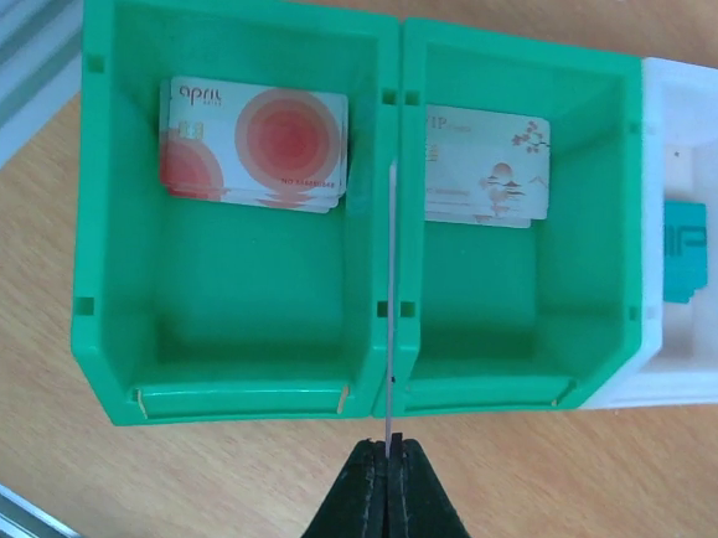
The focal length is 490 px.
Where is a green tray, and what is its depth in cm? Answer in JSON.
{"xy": [218, 310], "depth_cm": 26.0}
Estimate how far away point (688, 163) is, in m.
0.322
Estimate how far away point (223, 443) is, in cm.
26.2
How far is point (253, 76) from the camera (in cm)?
23.8
